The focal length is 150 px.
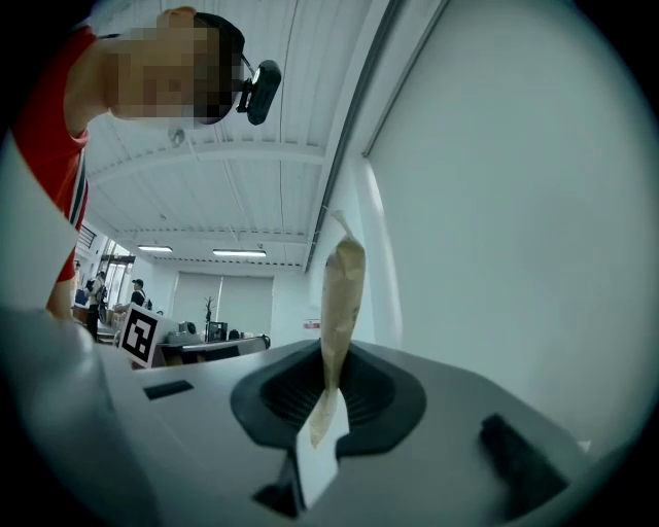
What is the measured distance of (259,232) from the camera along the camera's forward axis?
2.986 meters

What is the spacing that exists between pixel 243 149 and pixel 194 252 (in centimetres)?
396.4

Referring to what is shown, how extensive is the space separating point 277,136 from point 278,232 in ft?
6.284

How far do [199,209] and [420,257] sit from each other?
323.5 cm

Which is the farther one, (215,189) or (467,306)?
(215,189)

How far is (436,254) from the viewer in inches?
23.07

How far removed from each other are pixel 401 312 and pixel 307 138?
1.822 metres

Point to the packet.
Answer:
[342,293]

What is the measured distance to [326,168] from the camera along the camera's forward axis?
5.090 feet

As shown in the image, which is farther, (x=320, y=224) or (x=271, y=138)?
(x=320, y=224)

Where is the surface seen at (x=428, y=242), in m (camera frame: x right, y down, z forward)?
(0.439, -0.091, 0.628)

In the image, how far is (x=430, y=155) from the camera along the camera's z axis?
580mm

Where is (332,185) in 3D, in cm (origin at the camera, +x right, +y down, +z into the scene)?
(1.4, -102.6, 194.2)

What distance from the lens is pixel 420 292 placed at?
65.8cm

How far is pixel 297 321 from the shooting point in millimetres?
4210

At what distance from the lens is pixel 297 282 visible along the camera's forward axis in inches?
184.32

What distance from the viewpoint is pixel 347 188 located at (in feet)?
4.197

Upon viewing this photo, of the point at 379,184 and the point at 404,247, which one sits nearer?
the point at 404,247
